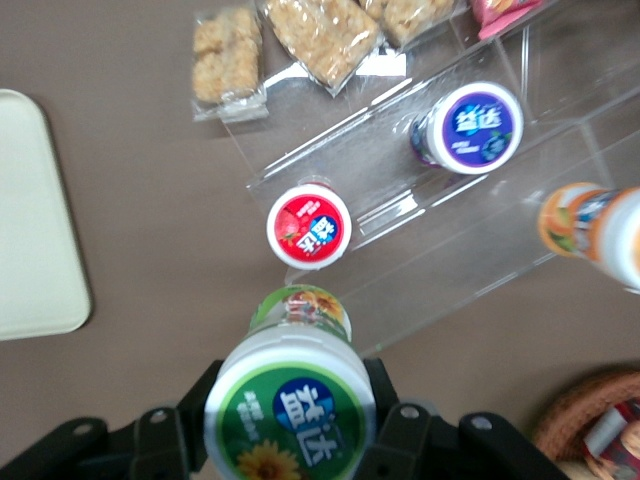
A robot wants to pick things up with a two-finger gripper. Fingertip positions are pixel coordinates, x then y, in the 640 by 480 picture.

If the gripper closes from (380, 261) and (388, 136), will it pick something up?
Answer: No

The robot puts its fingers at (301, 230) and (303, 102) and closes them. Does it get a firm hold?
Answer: No

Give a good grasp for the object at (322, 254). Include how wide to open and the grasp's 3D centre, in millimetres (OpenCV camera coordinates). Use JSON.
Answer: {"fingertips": [[261, 202], [360, 243]], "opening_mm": 76, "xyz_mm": [-10, -13, 276]}

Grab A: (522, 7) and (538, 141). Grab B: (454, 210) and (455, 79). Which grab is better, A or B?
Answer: B

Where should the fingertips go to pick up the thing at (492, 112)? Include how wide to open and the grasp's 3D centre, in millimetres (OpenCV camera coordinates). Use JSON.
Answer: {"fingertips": [[412, 104], [507, 165]], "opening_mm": 78, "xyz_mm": [93, -72, 263]}

